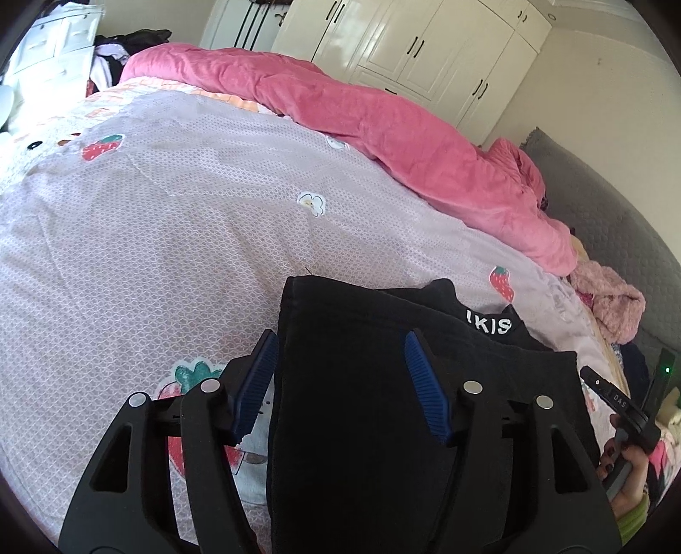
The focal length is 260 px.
Prompt: Point 160,223: less than 0.4m from camera?
Response: Yes

Prompt: For this image, determine the depth of point 275,157. Give it in m. Use a full sentence.
Response: The range from the camera to point 275,157 is 0.302m.

Prompt: Give me the range from the camera to point 310,300. Give it in m. Use a full sentence.
Response: The camera sees point 310,300 at a depth of 0.164m.

Prompt: how much deeper in the frame is point 480,79 than point 272,255
Give it in m. Use a full sentence.
Response: The additional distance from the camera to point 480,79, beyond point 272,255, is 1.632m.

